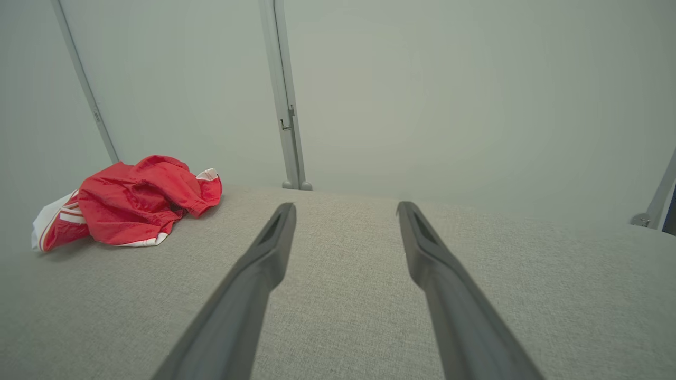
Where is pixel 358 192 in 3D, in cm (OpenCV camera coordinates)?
(6.6, 0.8, 80.1)

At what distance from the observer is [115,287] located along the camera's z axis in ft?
0.957

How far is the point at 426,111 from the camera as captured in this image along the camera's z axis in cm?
64.1

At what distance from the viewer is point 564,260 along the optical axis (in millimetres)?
282

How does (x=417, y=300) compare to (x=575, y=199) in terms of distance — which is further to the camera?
(x=575, y=199)

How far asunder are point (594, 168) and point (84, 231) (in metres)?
0.966

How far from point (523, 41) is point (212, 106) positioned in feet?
2.783

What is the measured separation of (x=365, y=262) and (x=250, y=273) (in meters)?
0.235

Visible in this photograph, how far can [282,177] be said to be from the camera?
0.866 metres

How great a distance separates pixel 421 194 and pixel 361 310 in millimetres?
544

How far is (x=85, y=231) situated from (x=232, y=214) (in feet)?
0.670

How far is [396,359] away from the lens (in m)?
0.199

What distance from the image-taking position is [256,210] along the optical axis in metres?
0.426

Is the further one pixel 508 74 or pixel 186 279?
pixel 508 74

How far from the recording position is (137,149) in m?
1.055

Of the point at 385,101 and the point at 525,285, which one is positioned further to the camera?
the point at 385,101

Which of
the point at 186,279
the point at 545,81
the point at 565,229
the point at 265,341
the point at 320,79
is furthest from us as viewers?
the point at 320,79

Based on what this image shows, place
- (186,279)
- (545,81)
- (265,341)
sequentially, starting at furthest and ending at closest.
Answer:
(545,81)
(186,279)
(265,341)

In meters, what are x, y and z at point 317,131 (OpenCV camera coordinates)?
(-0.058, -0.170, 0.766)

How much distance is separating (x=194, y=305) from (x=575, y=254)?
1.379 ft

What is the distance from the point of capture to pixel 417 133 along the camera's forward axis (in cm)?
67.1

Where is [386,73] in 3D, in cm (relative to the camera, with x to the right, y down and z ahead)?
(11.9, -28.5, 63.7)

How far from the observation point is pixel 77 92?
3.200 feet
